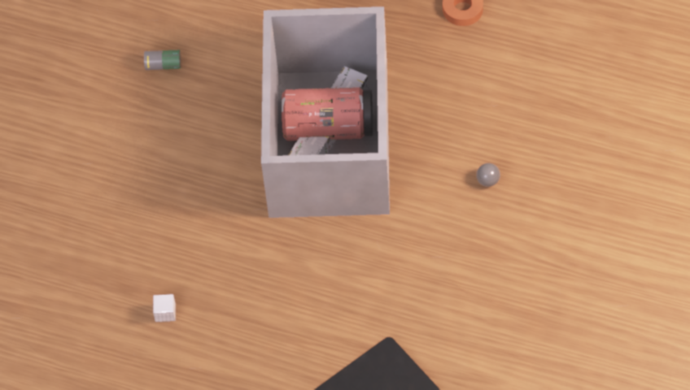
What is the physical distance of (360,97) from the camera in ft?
12.838

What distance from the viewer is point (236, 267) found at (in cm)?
385.4

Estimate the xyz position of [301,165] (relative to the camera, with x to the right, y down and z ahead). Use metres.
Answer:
(-0.069, -0.047, 3.762)

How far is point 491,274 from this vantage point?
150.66 inches

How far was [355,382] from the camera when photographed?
3.722 meters

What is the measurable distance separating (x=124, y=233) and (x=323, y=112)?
0.386 metres

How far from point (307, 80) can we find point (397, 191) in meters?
0.270

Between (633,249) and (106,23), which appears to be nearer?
(633,249)

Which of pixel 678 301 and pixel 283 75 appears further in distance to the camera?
pixel 283 75

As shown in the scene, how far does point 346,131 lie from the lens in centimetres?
391.6

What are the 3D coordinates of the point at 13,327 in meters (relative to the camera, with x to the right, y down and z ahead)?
(-0.536, 0.215, 3.814)

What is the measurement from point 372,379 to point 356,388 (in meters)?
0.030

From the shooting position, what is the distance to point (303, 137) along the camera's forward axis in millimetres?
3929

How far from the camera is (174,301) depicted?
381.3 centimetres

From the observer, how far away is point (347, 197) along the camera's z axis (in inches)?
151.51

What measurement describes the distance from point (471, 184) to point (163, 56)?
58.0cm
